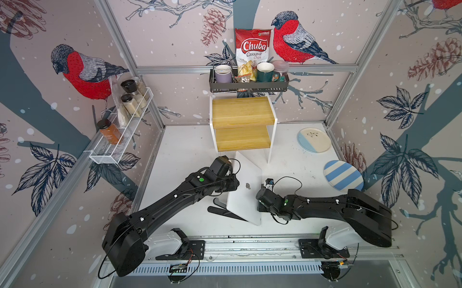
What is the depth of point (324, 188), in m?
0.960
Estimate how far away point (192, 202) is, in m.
0.530
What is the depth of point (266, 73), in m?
0.820
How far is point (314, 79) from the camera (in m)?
1.051
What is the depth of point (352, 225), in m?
0.446
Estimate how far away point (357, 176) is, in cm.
96.2
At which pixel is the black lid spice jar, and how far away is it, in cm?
(130, 103), 76.9 cm
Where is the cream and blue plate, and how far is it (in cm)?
(313, 140), 114.3 cm
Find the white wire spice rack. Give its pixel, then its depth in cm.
(114, 143), 67.3 cm
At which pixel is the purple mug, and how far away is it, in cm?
(223, 72), 82.4 cm
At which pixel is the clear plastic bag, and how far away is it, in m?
(115, 81), 0.744 m
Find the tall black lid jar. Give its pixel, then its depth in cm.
(130, 86), 78.9 cm
